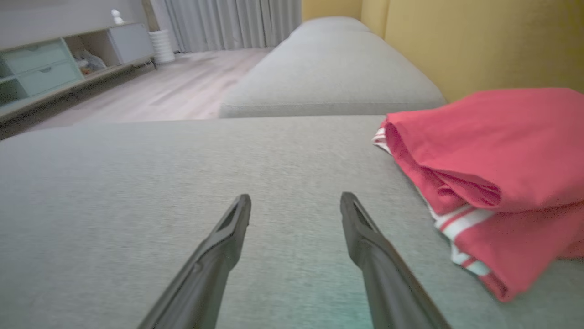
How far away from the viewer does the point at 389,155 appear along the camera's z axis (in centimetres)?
23.3

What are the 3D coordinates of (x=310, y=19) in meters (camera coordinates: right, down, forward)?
(0.182, -1.602, 2.180)

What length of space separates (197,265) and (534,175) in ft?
0.599

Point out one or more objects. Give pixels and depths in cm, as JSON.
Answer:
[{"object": "garment", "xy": [493, 164], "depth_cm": 14.5}, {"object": "low cabinet", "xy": [54, 69], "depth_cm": 157.5}]

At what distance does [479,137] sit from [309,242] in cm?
15.4

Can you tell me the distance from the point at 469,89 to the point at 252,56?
2730 millimetres

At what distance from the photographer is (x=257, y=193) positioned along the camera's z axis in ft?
0.648

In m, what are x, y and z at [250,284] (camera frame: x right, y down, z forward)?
(-0.026, 0.063, 0.137)

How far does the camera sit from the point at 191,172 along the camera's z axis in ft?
0.753

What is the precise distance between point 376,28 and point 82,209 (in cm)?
165.7

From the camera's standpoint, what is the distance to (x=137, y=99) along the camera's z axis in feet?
5.669

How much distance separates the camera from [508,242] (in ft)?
0.419

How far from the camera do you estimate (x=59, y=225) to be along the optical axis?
0.609ft

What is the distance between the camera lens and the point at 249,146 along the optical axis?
0.264m

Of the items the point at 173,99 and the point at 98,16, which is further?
the point at 98,16

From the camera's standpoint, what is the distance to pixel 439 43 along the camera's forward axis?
0.582m

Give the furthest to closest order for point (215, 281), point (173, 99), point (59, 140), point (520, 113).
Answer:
point (173, 99)
point (59, 140)
point (520, 113)
point (215, 281)

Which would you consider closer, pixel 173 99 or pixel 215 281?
pixel 215 281
